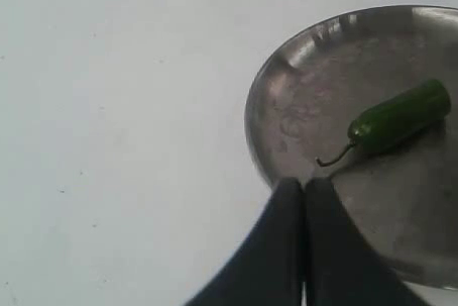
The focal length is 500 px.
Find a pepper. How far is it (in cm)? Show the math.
Pixel: (391, 121)
Endpoints: (372, 107), (392, 146)
Size in the image = √((392 - 372)² + (146 - 107)²) = 44 px
True size ≈ 2.8 cm
Distance from the camera = focal length × true size / size in the image = 500 × 2.8 / 44 = 31.8 cm
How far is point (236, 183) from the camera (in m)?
0.30
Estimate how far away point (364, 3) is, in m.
0.47
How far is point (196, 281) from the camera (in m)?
0.25
